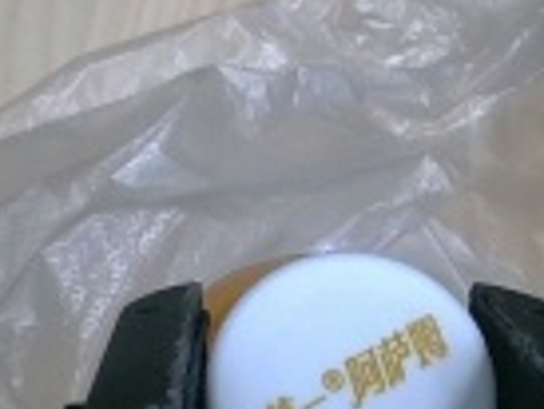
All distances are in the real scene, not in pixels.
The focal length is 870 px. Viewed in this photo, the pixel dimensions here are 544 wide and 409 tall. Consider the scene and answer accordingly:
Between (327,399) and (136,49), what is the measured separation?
0.176 meters

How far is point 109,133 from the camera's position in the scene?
225 mm

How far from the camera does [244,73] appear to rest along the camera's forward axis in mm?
242

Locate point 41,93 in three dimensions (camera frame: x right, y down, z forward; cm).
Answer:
(-6.3, -3.0, 24.1)

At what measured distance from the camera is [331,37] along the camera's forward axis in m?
0.259

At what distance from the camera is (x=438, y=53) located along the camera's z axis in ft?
0.877

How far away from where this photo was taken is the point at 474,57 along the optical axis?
26.9cm

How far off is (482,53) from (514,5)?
0.018 meters

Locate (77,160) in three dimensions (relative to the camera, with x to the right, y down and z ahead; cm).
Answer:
(-4.8, -1.0, 21.5)

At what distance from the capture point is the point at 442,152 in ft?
0.883

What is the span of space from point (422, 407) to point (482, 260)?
171 mm

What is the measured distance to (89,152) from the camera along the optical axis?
0.218 metres

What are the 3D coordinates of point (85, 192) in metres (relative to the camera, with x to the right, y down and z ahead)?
(-0.044, -0.002, 0.207)

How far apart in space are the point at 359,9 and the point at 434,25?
0.079ft

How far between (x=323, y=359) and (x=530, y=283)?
17.7 cm

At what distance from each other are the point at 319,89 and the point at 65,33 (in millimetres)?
97

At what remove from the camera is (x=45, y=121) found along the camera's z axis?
23.3 centimetres

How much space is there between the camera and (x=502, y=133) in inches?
10.96
